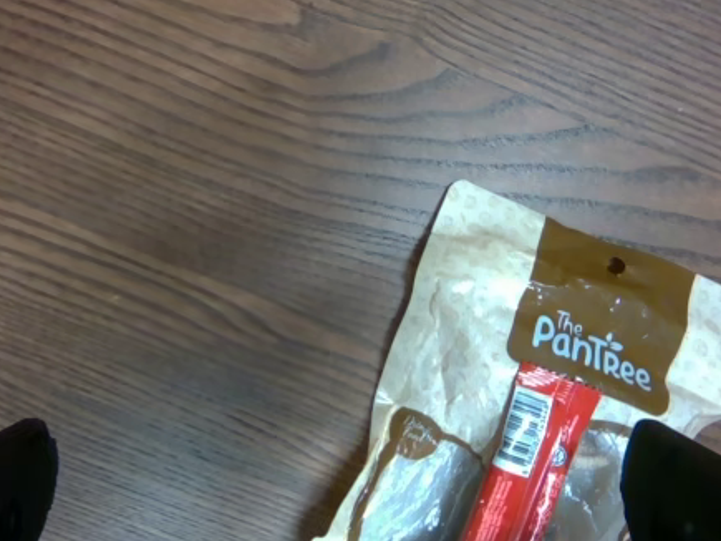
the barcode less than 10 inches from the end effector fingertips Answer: yes
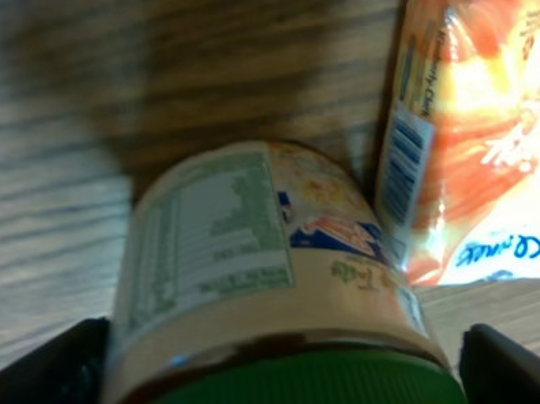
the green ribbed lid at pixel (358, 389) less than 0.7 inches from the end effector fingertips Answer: no
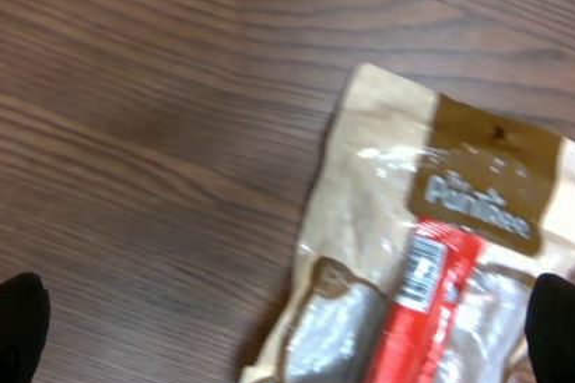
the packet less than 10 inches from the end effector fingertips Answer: yes
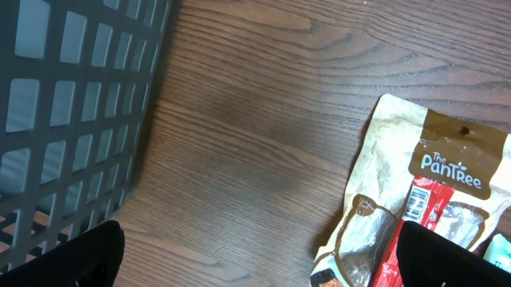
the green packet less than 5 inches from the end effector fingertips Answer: no
